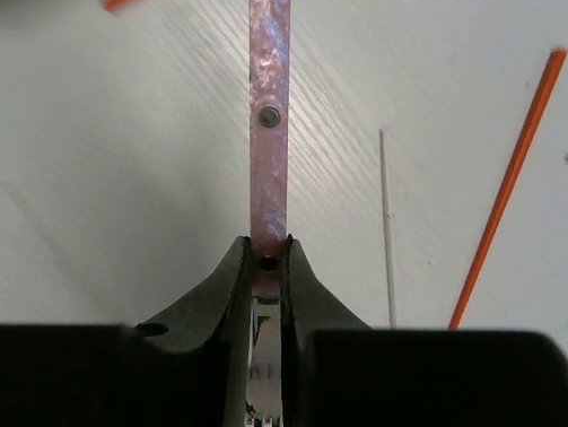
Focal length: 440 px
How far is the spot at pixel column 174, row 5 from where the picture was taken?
about 23.9 centimetres

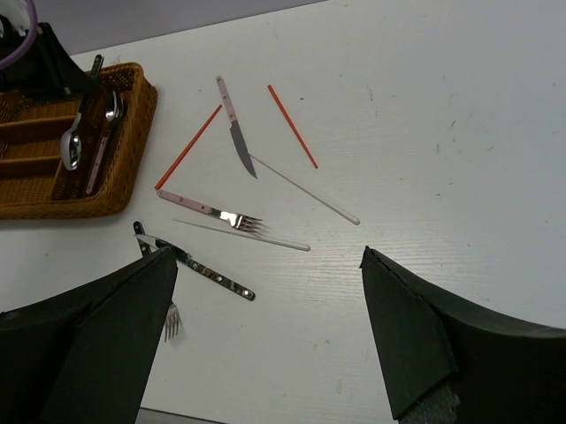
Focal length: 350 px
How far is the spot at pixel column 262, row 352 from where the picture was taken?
about 44.3 centimetres

